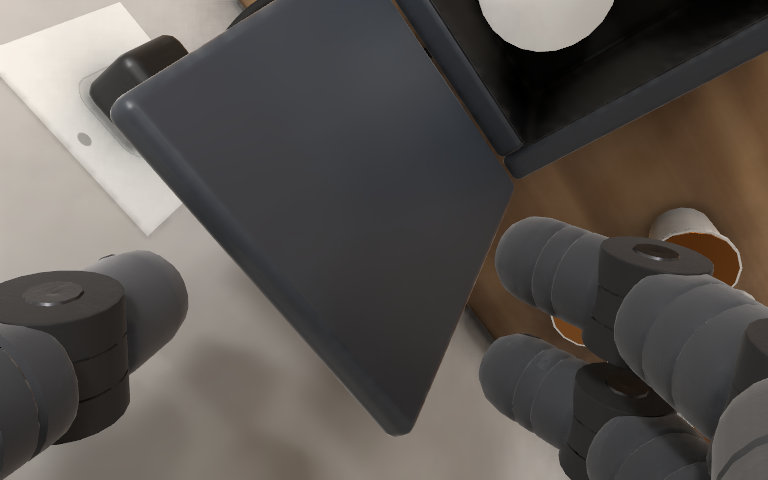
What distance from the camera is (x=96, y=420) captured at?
11.8cm

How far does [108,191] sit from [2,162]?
0.035 metres

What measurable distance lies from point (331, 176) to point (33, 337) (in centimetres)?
9.0

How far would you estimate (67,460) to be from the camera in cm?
17.6

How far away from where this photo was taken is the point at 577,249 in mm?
134

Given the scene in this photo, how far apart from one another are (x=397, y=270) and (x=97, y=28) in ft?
0.540

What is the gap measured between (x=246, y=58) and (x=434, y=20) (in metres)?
0.098

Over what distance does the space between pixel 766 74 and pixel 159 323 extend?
296mm

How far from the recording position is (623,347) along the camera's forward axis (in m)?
0.119

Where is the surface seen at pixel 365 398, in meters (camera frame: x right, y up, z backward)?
(-0.005, -0.041, -0.166)

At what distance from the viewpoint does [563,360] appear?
0.481 ft

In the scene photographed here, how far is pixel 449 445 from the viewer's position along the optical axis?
33.2 cm

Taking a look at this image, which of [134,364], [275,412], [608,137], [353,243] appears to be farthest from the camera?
[608,137]

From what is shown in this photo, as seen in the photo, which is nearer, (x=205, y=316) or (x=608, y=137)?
(x=205, y=316)

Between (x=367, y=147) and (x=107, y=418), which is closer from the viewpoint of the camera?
(x=107, y=418)

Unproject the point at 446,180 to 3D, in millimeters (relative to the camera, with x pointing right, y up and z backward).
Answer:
(21, 20, -221)

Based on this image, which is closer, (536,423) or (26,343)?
(26,343)

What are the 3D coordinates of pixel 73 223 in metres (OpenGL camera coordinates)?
(-0.101, 0.005, -0.209)

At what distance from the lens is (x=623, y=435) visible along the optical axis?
0.124 metres

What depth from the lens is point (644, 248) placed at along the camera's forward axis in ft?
0.421

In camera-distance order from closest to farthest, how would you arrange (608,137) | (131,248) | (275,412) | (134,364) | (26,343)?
1. (26,343)
2. (134,364)
3. (131,248)
4. (275,412)
5. (608,137)

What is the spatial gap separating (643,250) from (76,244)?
0.558 feet

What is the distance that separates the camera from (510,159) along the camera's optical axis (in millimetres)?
263
